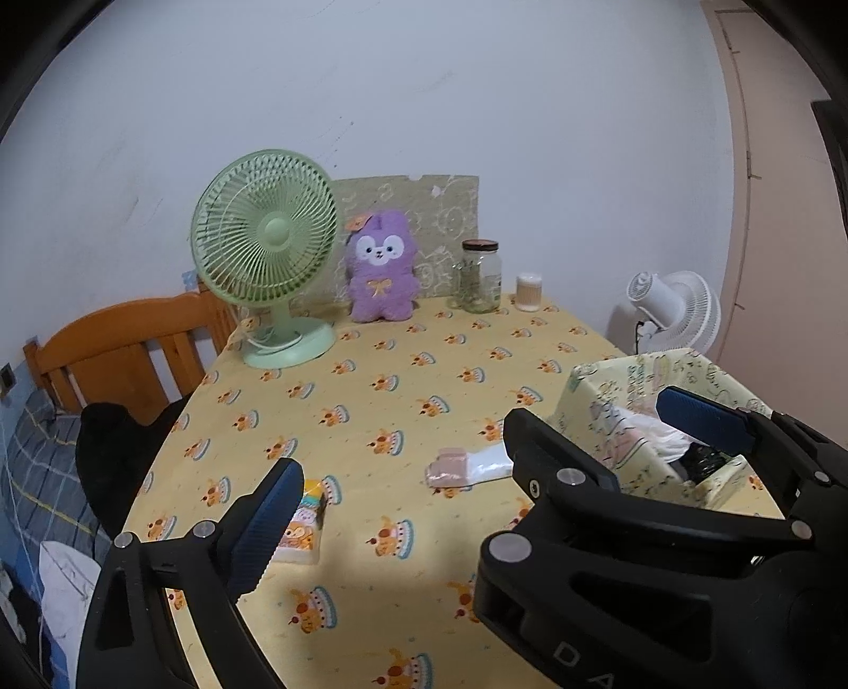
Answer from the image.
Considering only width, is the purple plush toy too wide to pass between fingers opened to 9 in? No.
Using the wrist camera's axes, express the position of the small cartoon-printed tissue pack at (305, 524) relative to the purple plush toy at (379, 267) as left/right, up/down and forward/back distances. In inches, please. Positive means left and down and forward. 0.2, 12.2, -14.2
